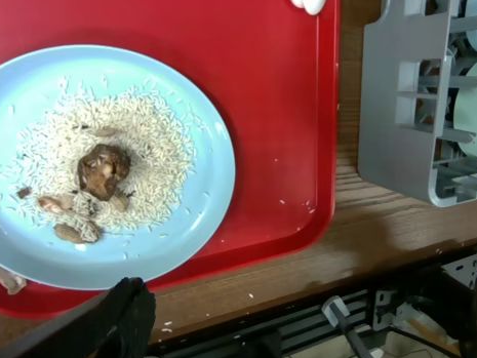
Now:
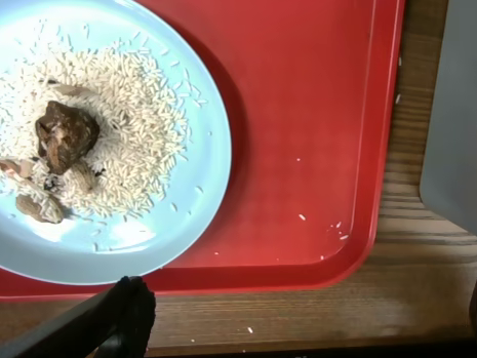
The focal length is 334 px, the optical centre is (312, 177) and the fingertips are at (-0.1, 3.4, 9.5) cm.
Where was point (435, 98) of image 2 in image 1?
[361, 104]
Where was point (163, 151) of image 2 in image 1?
[178, 169]
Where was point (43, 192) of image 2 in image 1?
[84, 218]
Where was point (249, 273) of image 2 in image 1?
[249, 251]
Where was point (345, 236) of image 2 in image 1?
[312, 210]
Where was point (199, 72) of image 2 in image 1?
[199, 104]
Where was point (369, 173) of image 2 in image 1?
[326, 162]
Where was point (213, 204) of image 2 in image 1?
[223, 204]
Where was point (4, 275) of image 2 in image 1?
[37, 291]
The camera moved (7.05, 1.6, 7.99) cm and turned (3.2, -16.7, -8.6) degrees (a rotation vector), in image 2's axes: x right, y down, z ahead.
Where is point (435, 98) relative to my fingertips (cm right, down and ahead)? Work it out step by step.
Match in image 1: (361, 104)
Lens distortion: small
Corrected for the turn = (361, 104) rotated by (-3.2, 16.7, 8.6) degrees = (477, 134)
Parallax in x = 477 - 435 = 42 px
Pixels from centre = 477 - 312 = 165 px
Depth = (focal length × move right - pixels from centre × move ahead) / parallax = (334 × 7.05 - 165 × 7.99) / 42 = (2354.7 - 1318.35) / 42 = 1036.35 / 42 = 24.7 cm
Right of the camera = (x - centre x) × depth / focal length = (435 - 312) × 24.7 / 334 = 9.1 cm
Down from the camera = (y - centre y) × depth / focal length = (98 - 177) × 24.7 / 334 = -5.8 cm
Offset = (right, down, depth) - fingertips = (9.1, -5.8, 24.7) - (-0.1, 3.4, 9.5) = (9.2, -9.2, 15.2) cm
Would the fingertips close on that exact spot? no
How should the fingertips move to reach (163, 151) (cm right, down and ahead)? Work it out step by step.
Match in image 1: (178, 169)
Lens distortion: small
Corrected for the turn = (178, 169) rotated by (-3.2, 16.7, 8.6) degrees = (283, 176)
Parallax in x = 283 - 163 = 120 px
Pixels from centre = 283 - 312 = -29 px
Depth = (focal length × move right - pixels from centre × move ahead) / parallax = (334 × 7.05 - (-29) × 7.99) / 120 = (2354.7 - (-231.71)) / 120 = 2586.41 / 120 = 21.6 cm
Right of the camera = (x - centre x) × depth / focal length = (163 - 312) × 21.6 / 334 = -9.6 cm
Down from the camera = (y - centre y) × depth / focal length = (151 - 177) × 21.6 / 334 = -1.7 cm
Offset = (right, down, depth) - fingertips = (-9.6, -1.7, 21.6) - (-0.1, 3.4, 9.5) = (-9.5, -5.1, 12.1) cm
Would the fingertips close on that exact spot? no
